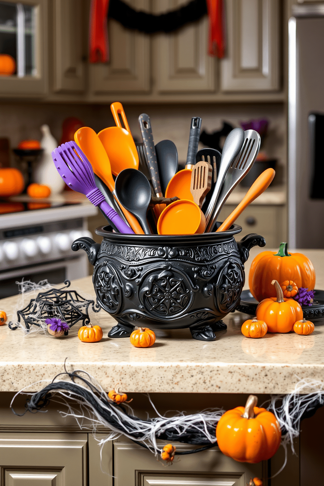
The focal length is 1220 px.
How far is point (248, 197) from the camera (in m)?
1.83
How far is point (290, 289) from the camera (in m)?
1.88
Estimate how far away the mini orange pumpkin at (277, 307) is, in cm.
183.6
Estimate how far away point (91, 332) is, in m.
1.81
